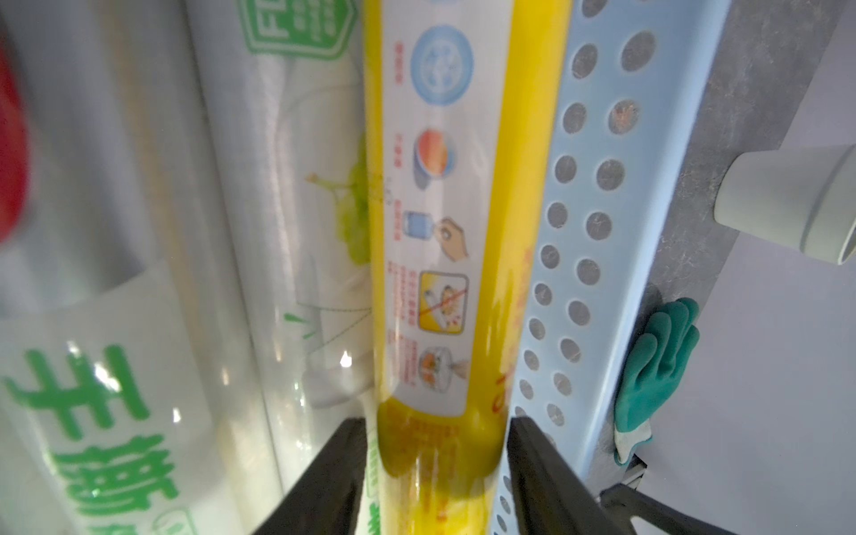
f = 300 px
Describe the move, relative to the hand, that would put the fingertips at the plastic wrap roll near (277, 52). [centimeters] A rough figure will do. Use a full sentence. Answer: The move is 3 centimeters left, 10 centimeters up and 1 centimeter forward.
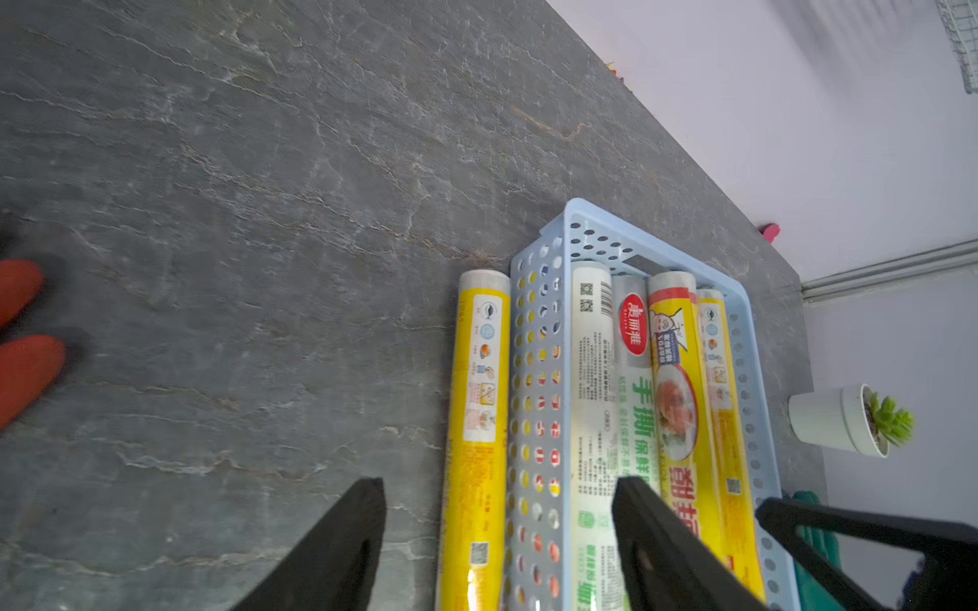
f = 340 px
Describe the move, relative to the hand, that would put the fingertips at the basket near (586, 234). [centimeters] A rough figure will do. Use a full sentence. Answer: The move is 7 centimeters right, 1 centimeter up and 20 centimeters forward.
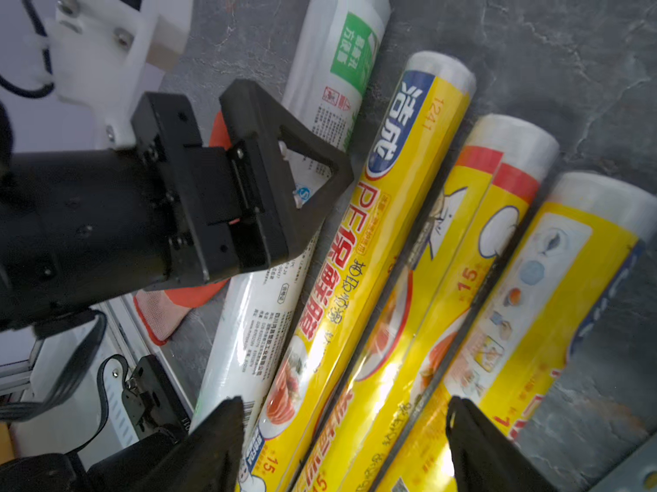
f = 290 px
Describe the move, relative to the hand, that would put the fingertips at the plastic wrap roll near (428, 105). [centimeters] A rough figure will do. Use a full sentence. Answer: The move is 4 centimeters right, 9 centimeters up and 10 centimeters forward.
